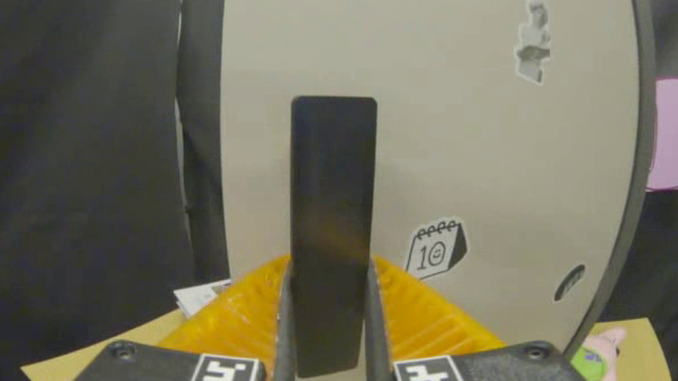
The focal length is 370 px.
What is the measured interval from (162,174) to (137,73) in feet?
1.081

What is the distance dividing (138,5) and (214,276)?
91.5 centimetres

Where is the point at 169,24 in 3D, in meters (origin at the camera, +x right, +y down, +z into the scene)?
(-0.487, -0.521, 0.873)

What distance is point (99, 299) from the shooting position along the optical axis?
87.1 cm

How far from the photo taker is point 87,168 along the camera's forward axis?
795 millimetres

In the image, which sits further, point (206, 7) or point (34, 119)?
point (206, 7)

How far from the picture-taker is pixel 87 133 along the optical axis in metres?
0.774

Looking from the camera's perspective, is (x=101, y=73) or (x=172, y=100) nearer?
(x=101, y=73)

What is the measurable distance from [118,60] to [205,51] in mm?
243

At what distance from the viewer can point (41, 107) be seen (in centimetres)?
66.4

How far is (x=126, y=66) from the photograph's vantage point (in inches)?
31.87

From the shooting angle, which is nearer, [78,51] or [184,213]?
[78,51]

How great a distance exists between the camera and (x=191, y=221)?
104.3 cm

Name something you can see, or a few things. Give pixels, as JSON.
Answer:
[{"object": "shoe cabinet door", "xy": [432, 79]}, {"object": "calendar icon", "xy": [434, 247]}, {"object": "orange ribbed mat", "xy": [239, 318]}]

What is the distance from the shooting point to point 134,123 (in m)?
0.869

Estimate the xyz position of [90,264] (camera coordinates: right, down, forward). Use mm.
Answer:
(-671, 269, 841)

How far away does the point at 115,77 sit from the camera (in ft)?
2.601

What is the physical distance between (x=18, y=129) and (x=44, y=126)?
0.244ft
